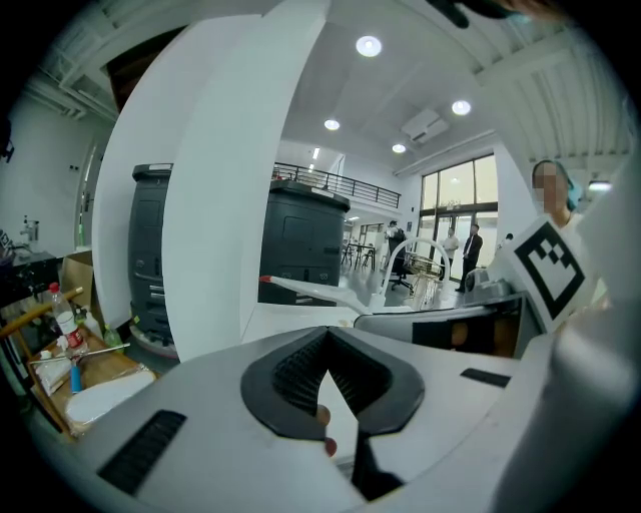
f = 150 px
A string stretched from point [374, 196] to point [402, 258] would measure 4.16 metres.
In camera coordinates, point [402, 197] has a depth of 6.09 metres.
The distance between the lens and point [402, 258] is 2.77 metres.
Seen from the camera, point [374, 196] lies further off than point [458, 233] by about 2.01 metres.
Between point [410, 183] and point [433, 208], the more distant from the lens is point [410, 183].
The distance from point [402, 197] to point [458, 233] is 2.94 metres.
